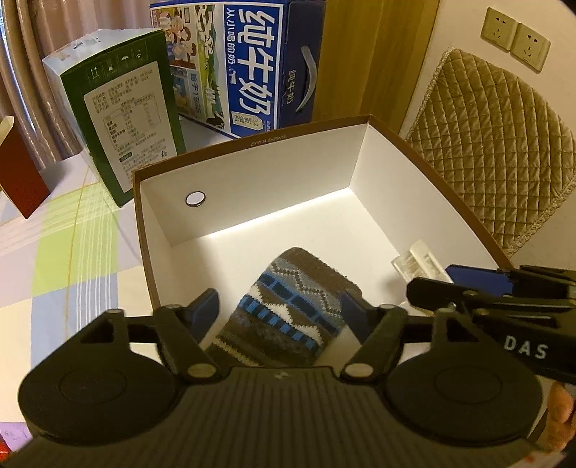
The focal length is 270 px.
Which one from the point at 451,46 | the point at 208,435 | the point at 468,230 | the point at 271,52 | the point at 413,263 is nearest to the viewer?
the point at 208,435

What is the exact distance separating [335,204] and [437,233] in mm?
139

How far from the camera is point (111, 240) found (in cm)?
29.0

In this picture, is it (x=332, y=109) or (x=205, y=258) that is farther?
(x=332, y=109)

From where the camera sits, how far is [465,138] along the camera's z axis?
49.2cm

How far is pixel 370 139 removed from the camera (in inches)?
11.02

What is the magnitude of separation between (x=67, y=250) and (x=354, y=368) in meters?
0.372

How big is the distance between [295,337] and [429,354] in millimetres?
163

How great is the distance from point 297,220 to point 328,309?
0.402 ft

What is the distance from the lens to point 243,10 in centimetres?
23.2

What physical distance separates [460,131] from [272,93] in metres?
0.477

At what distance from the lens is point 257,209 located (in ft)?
0.998

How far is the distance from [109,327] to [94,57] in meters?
0.258

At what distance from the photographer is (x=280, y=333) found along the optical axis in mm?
214

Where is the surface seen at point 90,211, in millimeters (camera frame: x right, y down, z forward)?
(-272, -29, 313)

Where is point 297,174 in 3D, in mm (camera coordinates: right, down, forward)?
(17, -63, 288)

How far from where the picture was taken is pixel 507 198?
1.411 ft

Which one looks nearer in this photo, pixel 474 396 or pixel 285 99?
pixel 474 396

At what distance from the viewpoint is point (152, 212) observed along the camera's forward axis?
0.753ft

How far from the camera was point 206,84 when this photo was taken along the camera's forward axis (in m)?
0.354

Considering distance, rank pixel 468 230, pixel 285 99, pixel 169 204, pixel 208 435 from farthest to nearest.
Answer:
pixel 285 99
pixel 169 204
pixel 468 230
pixel 208 435

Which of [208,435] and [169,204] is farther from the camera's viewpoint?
[169,204]

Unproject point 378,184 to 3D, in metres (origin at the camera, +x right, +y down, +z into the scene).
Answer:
(0.113, -0.056, 0.298)
